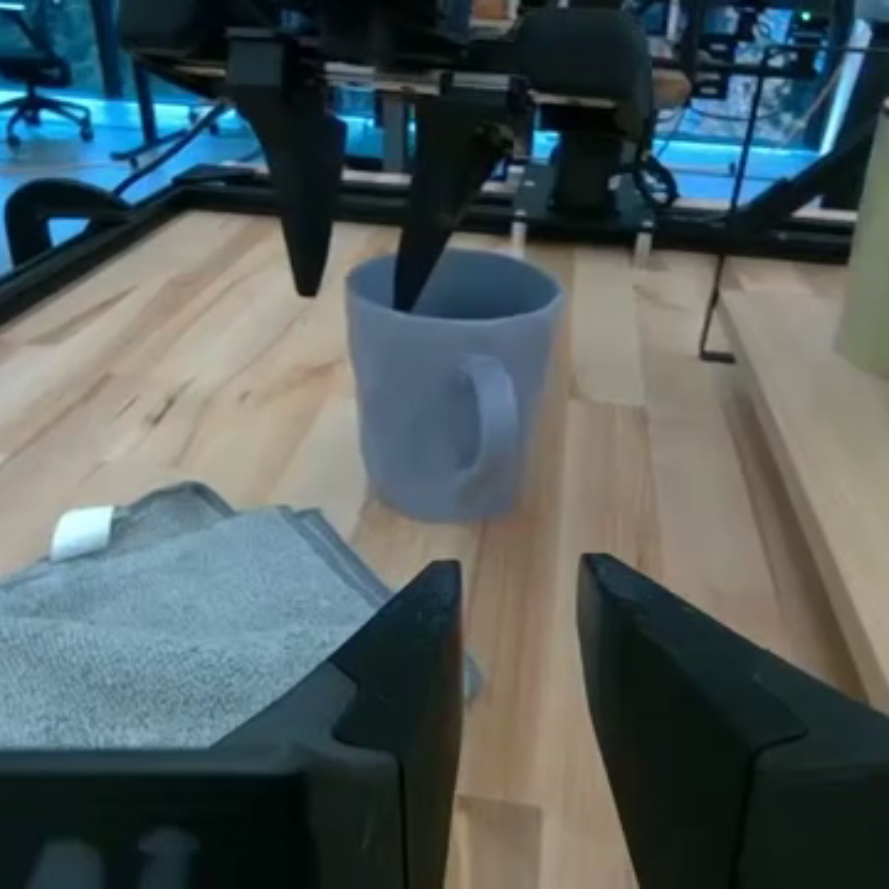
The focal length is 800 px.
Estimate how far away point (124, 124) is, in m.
4.768
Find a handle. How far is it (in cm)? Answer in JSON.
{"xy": [497, 455], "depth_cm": 31.3}
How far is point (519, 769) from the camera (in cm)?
24.9
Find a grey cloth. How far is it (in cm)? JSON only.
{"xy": [134, 643], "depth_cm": 25.0}
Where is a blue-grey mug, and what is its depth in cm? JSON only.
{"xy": [448, 356], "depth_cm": 29.8}
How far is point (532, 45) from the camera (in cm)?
25.2
